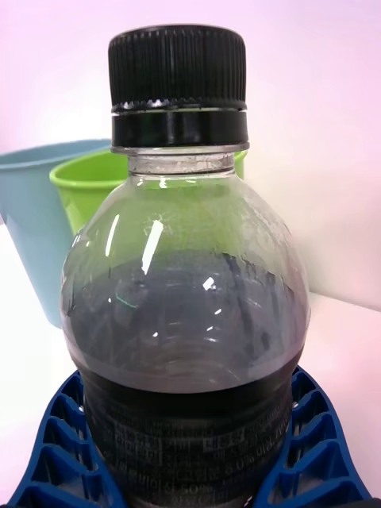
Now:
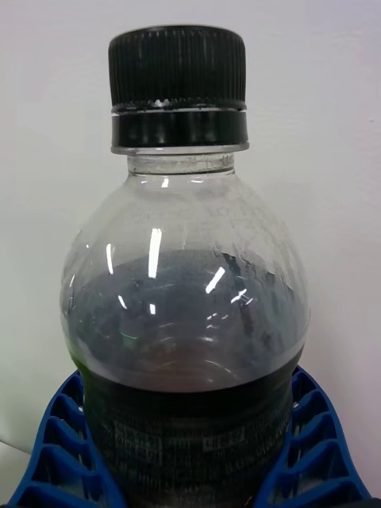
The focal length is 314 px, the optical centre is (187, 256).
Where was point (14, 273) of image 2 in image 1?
[295, 29]
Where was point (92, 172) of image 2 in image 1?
out of view
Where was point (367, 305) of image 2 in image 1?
out of view
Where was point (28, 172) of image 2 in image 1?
out of view
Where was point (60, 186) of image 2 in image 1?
out of view
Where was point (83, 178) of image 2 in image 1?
out of view
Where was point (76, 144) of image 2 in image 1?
out of view
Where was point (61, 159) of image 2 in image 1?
out of view
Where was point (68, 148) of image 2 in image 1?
out of view
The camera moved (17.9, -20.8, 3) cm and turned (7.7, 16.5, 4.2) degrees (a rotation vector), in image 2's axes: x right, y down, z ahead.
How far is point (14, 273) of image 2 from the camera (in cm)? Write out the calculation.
Match in image 1: (295, 29)
Lens distortion: too large to triangulate
Estimated depth: about 32.8 cm
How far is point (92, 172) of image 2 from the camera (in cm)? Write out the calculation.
Match in image 1: out of view, so can't triangulate
Estimated depth: about 25.0 cm
